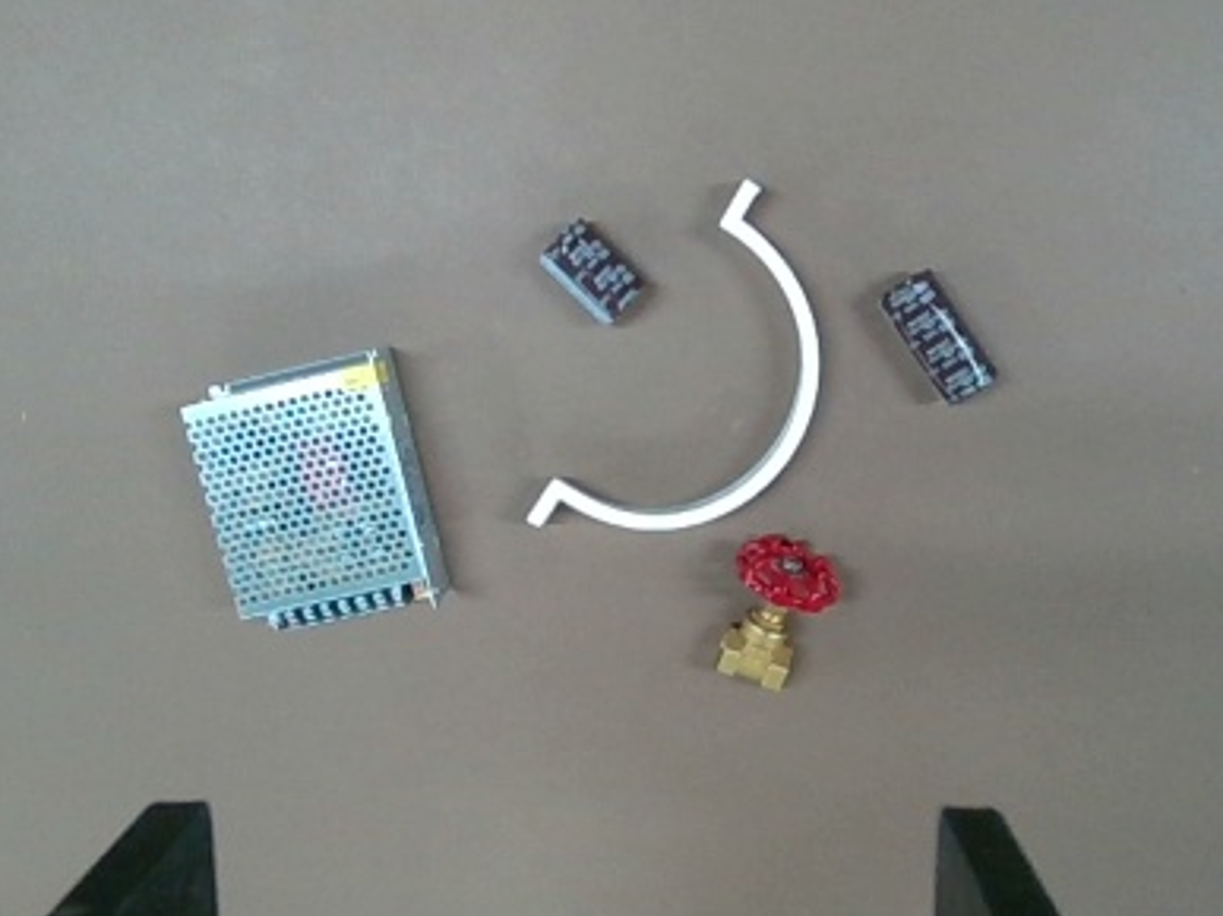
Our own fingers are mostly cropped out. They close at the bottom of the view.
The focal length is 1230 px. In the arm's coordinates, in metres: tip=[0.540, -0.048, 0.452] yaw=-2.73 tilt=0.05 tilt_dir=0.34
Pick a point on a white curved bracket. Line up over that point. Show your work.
White curved bracket: at (737, 494)
Spot straight below the gripper: (674, 456)
Gap right in the picture ≈ 0.031 m
Gap up in the picture ≈ -0.017 m
Picture right, in the arm's axes = (cos(yaw), sin(yaw)) = (cos(-2.73), sin(-2.73)) = (-0.916, -0.400)
Picture up, in the arm's axes = (-sin(yaw), cos(yaw)) = (0.400, -0.916)
Move = gap right × picture right + gap up × picture up = 0.031 × (-0.916, -0.400) + (-0.017) × (0.400, -0.916) = (-0.035, 0.003) m
New position = tip + move = (0.540, -0.048) + (-0.035, 0.003) = (0.505, -0.045) m
Length of the move = √((-0.035)² + 0.003²) = 0.035 m
Lined up before the move (within 0.02 m)? 0.035 ≥ 0.02, so no
